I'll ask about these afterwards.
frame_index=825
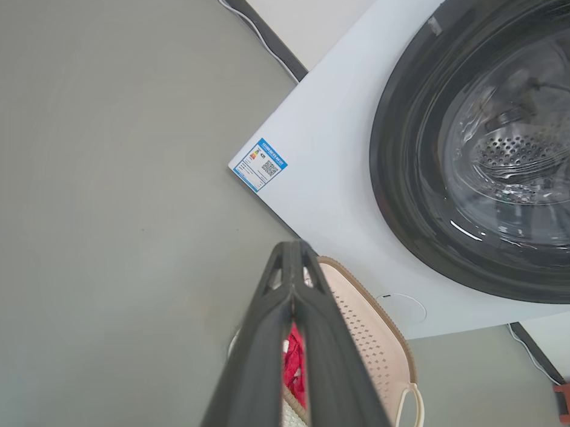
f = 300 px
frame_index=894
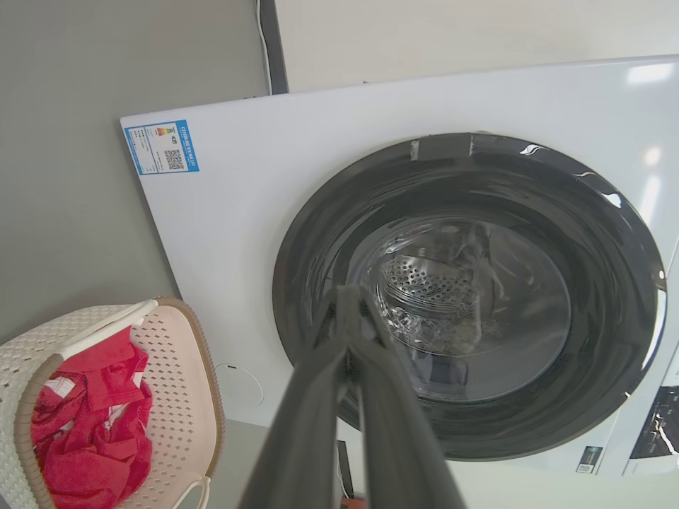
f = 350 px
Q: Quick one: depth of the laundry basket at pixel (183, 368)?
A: 498 mm.
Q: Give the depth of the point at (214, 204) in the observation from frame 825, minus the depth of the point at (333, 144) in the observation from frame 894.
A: 136 mm.
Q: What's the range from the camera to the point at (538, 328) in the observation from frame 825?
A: 1038 mm.
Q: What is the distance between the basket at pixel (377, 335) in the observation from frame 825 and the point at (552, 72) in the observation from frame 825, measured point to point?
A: 482 mm.
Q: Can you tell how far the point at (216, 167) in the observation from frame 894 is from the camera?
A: 482 mm.
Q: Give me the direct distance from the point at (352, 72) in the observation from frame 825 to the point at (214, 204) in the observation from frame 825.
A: 331 mm.
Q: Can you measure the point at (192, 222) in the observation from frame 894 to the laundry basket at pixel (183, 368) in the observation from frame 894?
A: 216 mm.
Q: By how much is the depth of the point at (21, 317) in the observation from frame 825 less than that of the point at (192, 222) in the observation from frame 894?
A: 191 mm.
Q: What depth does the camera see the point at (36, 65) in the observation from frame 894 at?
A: 402 mm.
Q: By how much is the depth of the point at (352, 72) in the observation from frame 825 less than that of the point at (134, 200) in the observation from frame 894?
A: 109 mm.
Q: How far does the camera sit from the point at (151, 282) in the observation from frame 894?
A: 573 mm.
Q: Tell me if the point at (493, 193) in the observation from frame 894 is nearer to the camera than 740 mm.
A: Yes.
